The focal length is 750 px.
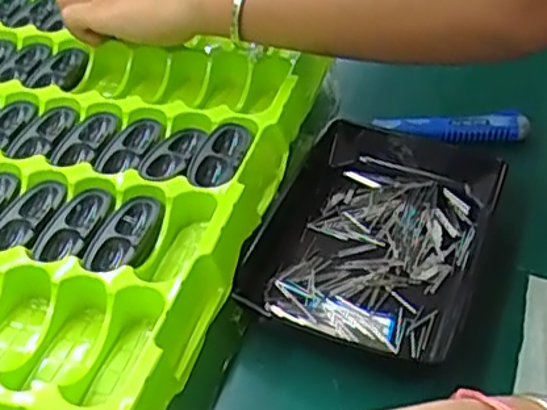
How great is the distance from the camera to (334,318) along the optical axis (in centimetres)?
41.7

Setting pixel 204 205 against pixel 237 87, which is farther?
pixel 237 87

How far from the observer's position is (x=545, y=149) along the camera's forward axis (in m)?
0.54

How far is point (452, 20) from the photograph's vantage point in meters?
0.44

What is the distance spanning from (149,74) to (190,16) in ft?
0.27

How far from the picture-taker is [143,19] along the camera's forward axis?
1.673 ft

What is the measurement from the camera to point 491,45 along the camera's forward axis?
458 mm

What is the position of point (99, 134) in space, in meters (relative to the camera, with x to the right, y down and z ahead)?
(-0.113, -0.046, 0.486)

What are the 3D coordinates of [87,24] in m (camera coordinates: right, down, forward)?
(-0.131, -0.128, 0.528)

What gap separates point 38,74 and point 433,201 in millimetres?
300

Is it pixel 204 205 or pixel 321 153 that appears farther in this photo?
pixel 321 153

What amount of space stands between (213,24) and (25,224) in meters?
0.18

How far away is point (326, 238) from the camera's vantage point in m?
0.47

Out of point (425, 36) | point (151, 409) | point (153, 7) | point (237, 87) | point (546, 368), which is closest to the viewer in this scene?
point (151, 409)

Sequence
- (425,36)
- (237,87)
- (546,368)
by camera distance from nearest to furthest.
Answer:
(546,368)
(425,36)
(237,87)

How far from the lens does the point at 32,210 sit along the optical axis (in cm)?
43.1

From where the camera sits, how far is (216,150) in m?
0.46

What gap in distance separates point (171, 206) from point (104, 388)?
11.2 centimetres

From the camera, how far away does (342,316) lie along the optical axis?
41.9 centimetres

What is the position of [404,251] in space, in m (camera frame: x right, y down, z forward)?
(0.079, 0.028, 0.457)

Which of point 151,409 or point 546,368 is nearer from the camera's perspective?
point 151,409

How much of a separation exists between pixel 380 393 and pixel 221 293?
9.5cm

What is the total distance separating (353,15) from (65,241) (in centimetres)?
21.9
